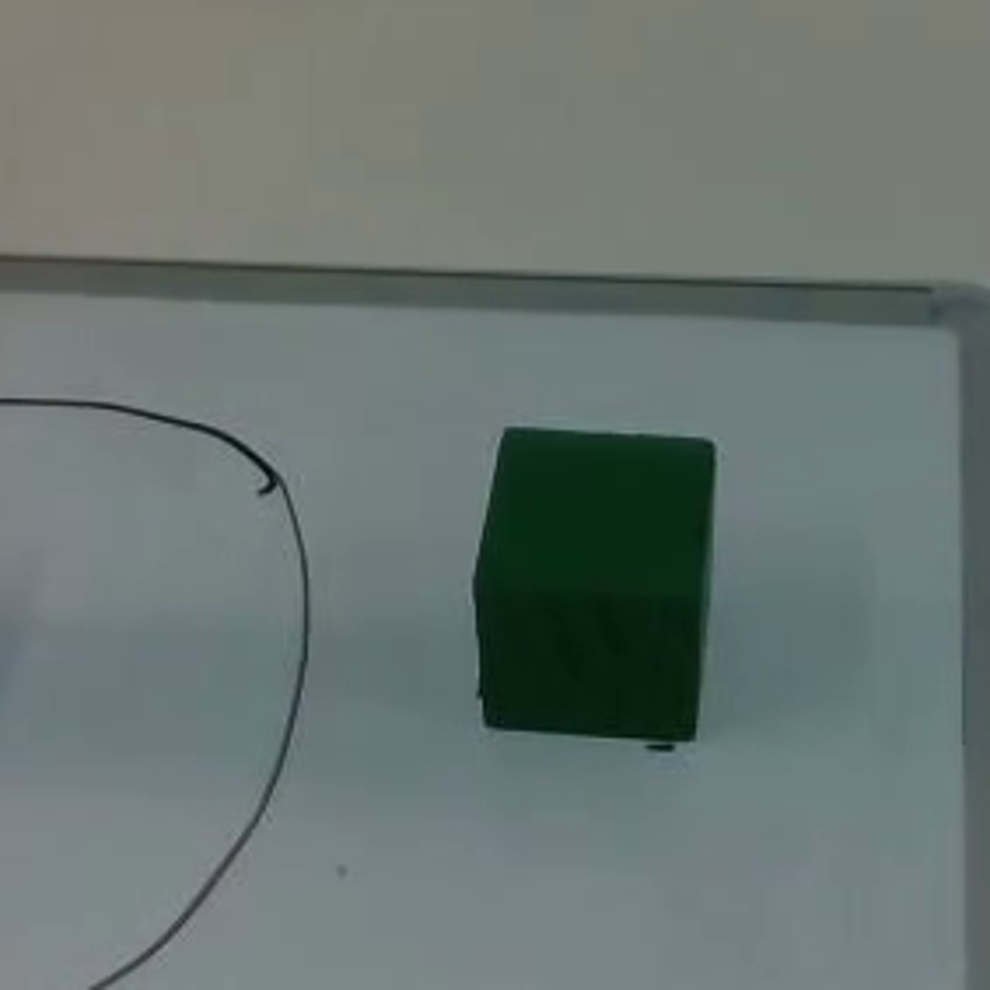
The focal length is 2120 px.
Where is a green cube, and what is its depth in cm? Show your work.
Position in the image: (592, 571)
Edges: (581, 732), (601, 435)
Size in the image = √((601 − 581)² + (732 − 435)²) = 298 px
Real size ≈ 6.7 cm
Depth = focal length × real size / size in the image = 2120 × 6.7 / 298 = 47.7 cm
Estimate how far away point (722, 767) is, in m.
0.480
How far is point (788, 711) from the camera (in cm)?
49.0
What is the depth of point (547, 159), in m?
0.638
